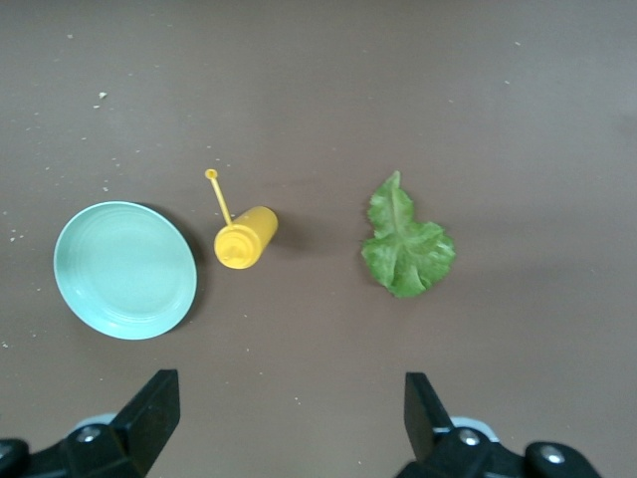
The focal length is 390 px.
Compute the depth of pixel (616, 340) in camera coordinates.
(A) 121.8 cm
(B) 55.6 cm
(B)

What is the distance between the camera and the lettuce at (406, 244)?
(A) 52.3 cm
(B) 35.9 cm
(A)

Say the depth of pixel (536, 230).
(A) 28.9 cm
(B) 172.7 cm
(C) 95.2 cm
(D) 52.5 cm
(D)

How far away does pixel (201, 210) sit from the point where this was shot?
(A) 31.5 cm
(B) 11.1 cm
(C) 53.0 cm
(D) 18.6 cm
(C)

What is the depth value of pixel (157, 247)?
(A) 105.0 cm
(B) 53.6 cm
(B)

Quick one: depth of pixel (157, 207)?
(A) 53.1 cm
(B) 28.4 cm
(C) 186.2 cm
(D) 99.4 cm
(A)

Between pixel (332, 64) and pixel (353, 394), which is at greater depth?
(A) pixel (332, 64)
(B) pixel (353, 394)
(B)

